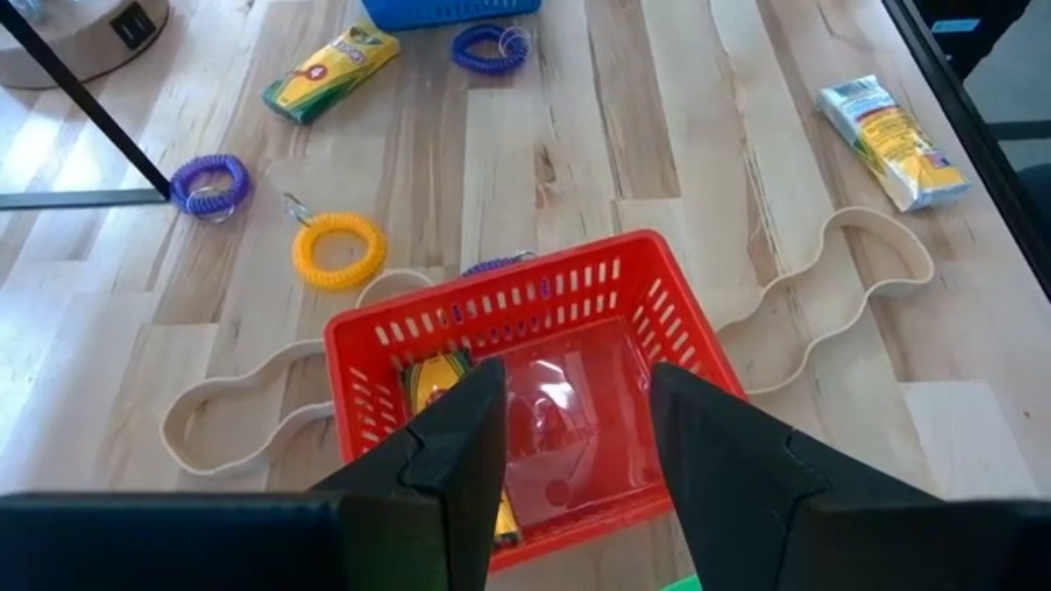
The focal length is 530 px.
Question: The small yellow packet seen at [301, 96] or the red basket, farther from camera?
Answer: I'd go with the small yellow packet.

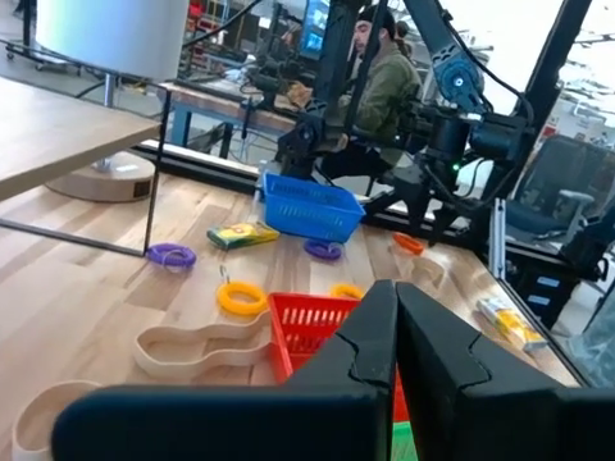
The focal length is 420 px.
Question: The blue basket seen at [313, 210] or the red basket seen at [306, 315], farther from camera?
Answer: I'd go with the blue basket.

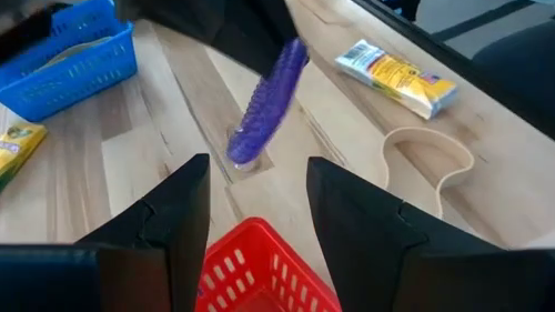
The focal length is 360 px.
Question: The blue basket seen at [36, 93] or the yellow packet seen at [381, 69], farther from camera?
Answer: I'd go with the blue basket.

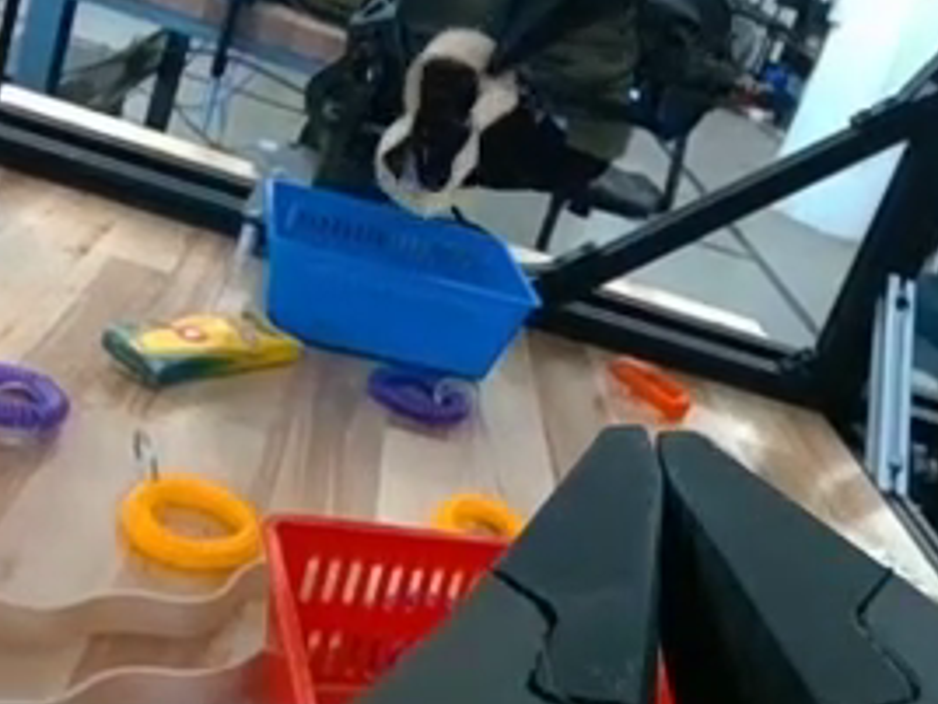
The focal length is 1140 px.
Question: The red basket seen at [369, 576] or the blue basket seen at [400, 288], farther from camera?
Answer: I'd go with the blue basket.

